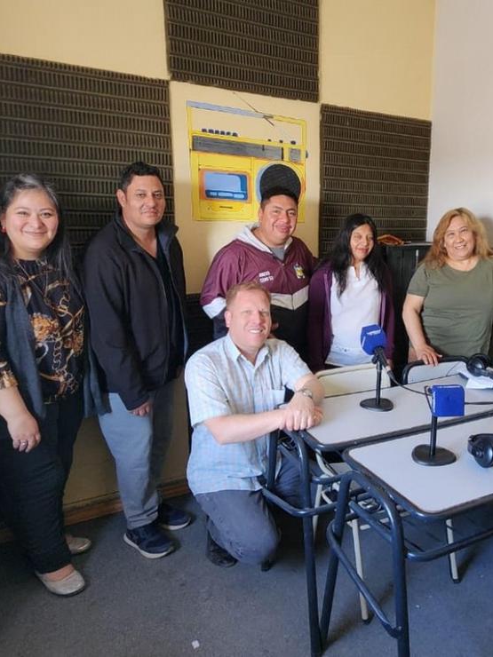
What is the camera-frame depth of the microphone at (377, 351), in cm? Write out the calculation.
Opposite edges: (376, 324), (376, 411)
Actual span across the view ≈ 33.8 cm
Apparent span = 411 − 324 = 87 px
Focal length ≈ 490 px
Depth = focal length × actual span ÷ apparent span = 490 × 33.8 ÷ 87 = 190.4 cm
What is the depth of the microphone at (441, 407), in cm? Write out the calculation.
Opposite edges: (447, 384), (431, 466)
Actual span across the view ≈ 22.9 cm
Apparent span = √((447 − 431)² + (466 − 384)²) = 84 px
Depth = focal length × actual span ÷ apparent span = 490 × 22.9 ÷ 84 = 133.6 cm
